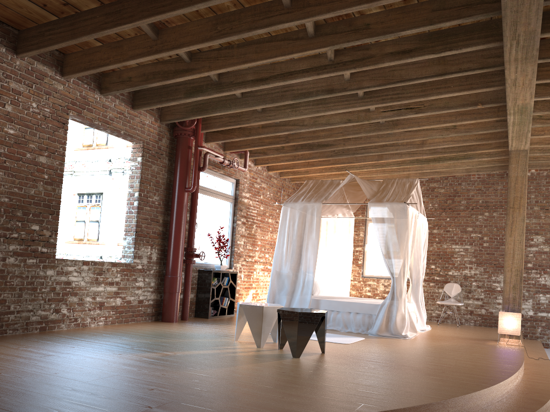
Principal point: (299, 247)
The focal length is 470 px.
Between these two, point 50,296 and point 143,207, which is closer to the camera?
point 50,296

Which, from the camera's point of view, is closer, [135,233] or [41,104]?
[41,104]

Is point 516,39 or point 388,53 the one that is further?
point 388,53

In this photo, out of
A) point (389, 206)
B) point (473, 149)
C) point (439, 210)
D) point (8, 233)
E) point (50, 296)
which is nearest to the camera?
point (8, 233)

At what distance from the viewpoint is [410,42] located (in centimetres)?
519

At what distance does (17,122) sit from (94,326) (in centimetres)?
271

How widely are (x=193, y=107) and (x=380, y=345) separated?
14.5 ft

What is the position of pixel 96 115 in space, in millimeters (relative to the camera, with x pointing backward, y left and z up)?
(-6266, 2674, 1739)

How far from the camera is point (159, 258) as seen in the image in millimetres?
7473

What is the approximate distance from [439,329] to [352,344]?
11.2 ft

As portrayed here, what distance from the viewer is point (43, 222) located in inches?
221

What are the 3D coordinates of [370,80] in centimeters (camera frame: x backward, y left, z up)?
(-597, -90, 210)

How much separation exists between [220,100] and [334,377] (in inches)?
178

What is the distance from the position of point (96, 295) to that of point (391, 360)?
3962 millimetres

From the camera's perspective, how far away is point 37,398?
3.00 meters

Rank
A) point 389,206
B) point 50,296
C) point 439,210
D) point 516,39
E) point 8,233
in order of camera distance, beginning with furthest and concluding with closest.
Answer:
point 439,210 → point 389,206 → point 50,296 → point 8,233 → point 516,39

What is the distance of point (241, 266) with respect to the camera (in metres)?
9.72

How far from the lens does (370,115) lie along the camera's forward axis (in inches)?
282

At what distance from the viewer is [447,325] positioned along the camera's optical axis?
9964 mm

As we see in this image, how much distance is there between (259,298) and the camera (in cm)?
1044

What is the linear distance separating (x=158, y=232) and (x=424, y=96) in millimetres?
4385

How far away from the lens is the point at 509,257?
762 centimetres

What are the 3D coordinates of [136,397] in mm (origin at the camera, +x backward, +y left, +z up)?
(-3178, 1082, -1010)
